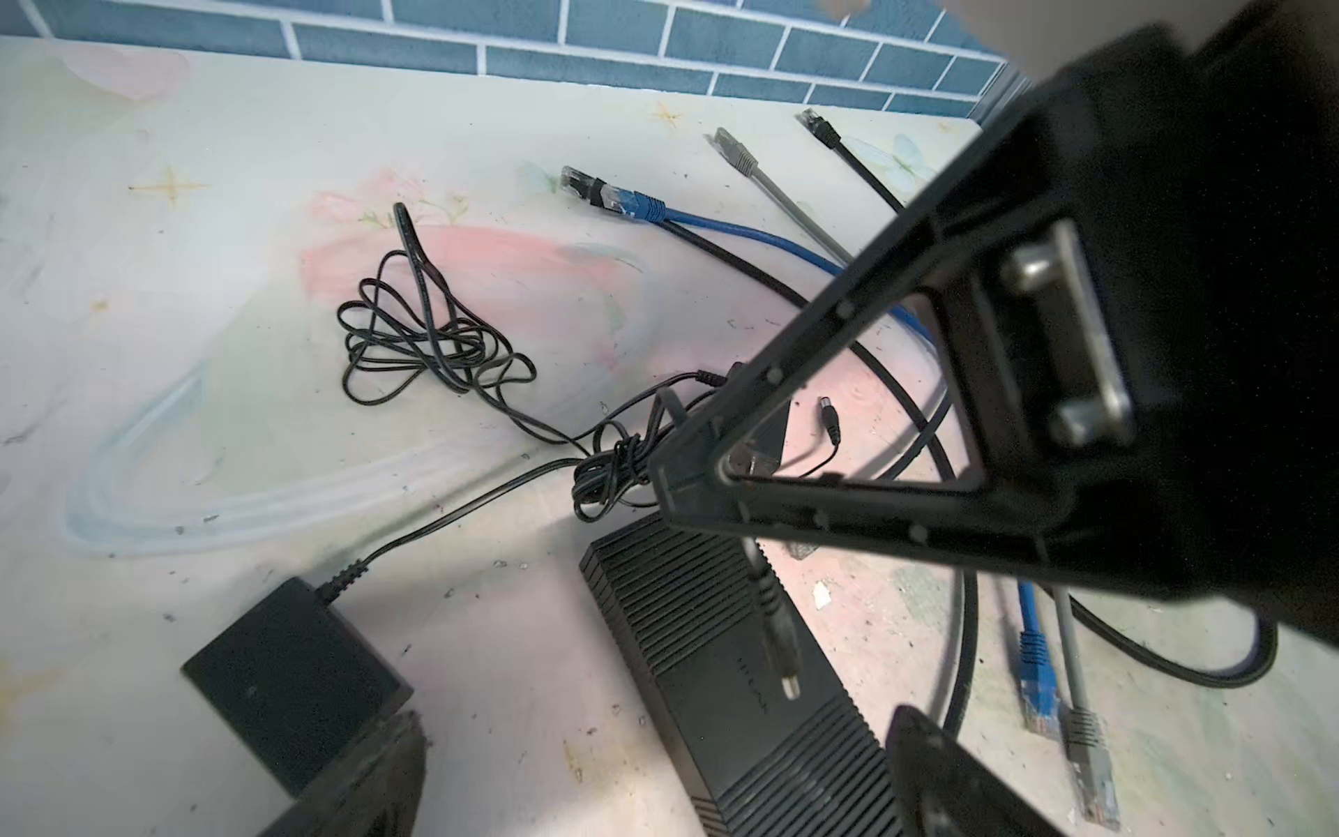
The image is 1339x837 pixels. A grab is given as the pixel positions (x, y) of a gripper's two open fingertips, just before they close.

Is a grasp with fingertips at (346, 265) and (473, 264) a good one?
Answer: Yes

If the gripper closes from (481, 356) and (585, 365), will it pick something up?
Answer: No

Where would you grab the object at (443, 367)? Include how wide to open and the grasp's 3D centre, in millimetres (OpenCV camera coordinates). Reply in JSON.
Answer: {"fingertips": [[380, 285], [453, 283]], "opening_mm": 29, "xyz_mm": [-103, -71, 205]}

